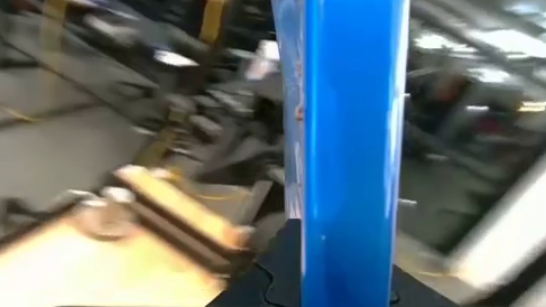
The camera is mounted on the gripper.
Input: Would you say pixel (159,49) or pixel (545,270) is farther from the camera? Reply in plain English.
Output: Depth comparison of pixel (159,49) and pixel (545,270): the farther is pixel (159,49).
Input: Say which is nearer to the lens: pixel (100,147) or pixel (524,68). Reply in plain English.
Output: Of pixel (100,147) and pixel (524,68), the lower depth value goes to pixel (100,147).
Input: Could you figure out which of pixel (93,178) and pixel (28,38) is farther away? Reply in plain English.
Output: Seen from the camera, of pixel (93,178) and pixel (28,38) the further one is pixel (28,38).
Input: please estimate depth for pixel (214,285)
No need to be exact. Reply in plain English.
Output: The camera is separated from pixel (214,285) by 0.7m.
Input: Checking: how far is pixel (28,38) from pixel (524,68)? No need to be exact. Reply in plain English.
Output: A straight line from pixel (28,38) to pixel (524,68) would be 4.6m long.
